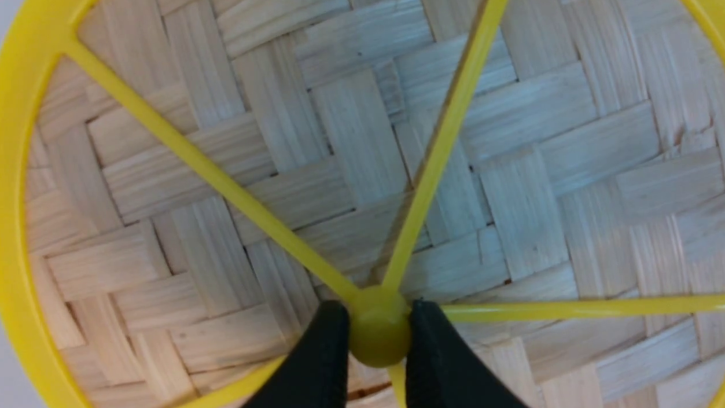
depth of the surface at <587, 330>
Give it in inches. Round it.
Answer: Approx. 6 in.
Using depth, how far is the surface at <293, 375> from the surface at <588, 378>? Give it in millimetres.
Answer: Approx. 100 mm.
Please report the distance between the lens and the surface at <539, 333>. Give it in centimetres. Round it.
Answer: Approx. 15 cm.
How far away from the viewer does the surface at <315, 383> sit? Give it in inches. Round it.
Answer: Approx. 3 in.
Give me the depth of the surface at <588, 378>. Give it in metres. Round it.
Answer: Approx. 0.15 m.
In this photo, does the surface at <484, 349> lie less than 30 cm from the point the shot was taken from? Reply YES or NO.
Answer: YES.
